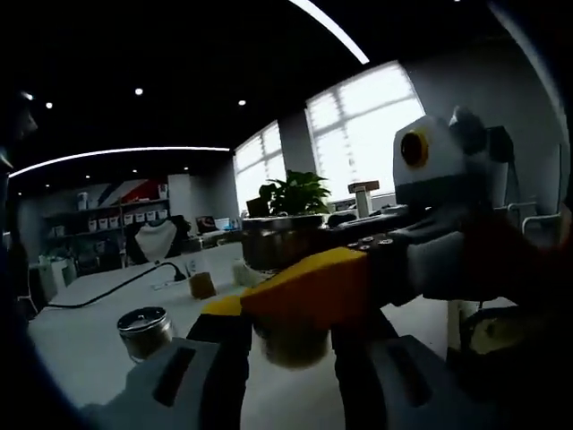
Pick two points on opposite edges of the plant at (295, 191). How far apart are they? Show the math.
Real span ≈ 37.7 cm
Endpoints: (260, 193), (329, 191)
Span in the image = √((329 - 260)² + (193 - 191)²) = 69 px
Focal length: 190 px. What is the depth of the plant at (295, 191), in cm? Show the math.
Distance from the camera = focal length × real span / span in the image = 190 × 37.7 / 69 = 103.8 cm
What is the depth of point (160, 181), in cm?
419.4
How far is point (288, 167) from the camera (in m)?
3.109
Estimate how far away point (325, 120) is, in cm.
256.8
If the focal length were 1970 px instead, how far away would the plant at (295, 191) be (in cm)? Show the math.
Distance from the camera = focal length × real span / span in the image = 1970 × 37.7 / 69 = 1076.4 cm
